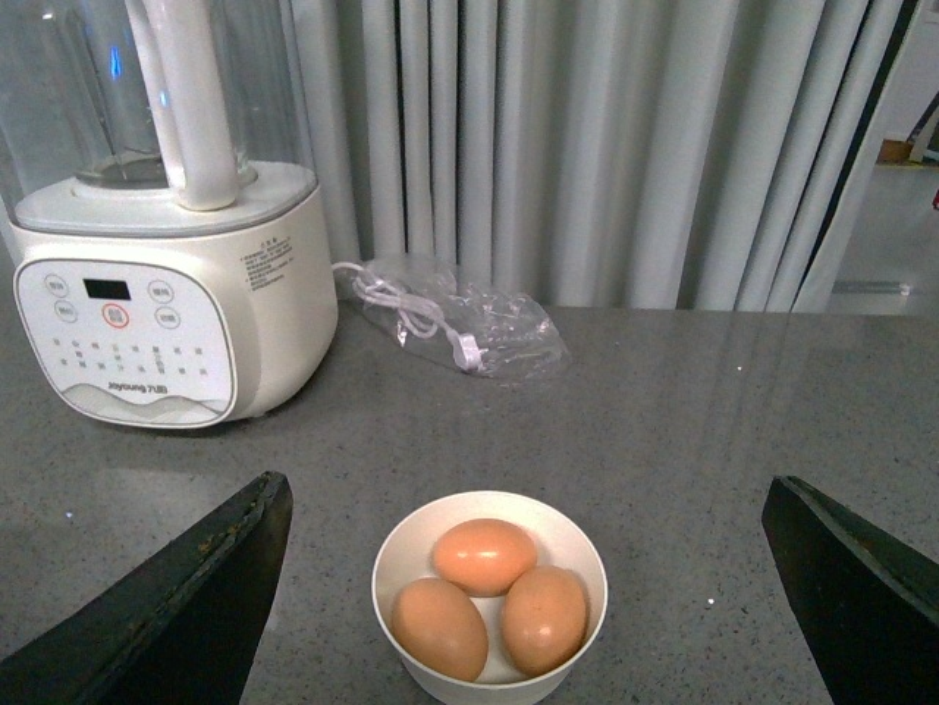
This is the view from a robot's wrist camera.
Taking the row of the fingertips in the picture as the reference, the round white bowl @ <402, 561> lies below it.
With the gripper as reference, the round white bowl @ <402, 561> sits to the left.
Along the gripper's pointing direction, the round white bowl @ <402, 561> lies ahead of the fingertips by 14.4 cm.
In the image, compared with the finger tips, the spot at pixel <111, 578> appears lower.
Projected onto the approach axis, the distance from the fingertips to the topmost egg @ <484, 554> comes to 14.4 cm.
